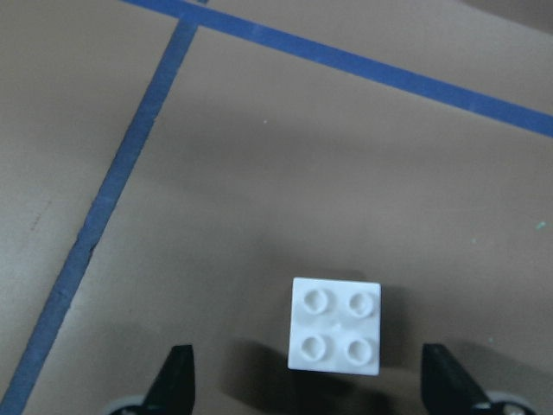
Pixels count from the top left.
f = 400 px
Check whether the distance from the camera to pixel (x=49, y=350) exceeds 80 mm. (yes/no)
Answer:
yes
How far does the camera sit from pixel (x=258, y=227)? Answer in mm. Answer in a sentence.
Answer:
The camera is 170 mm from pixel (x=258, y=227).
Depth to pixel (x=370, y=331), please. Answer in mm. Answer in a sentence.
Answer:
I'd say 140 mm.
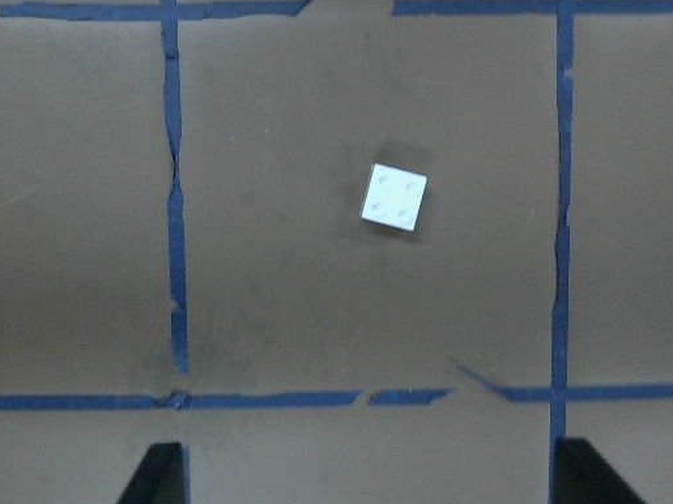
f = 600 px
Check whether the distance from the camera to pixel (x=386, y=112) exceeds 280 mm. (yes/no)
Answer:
yes
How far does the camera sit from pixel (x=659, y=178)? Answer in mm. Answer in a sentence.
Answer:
The camera is 371 mm from pixel (x=659, y=178).
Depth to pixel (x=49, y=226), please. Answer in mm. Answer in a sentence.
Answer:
I'd say 365 mm.
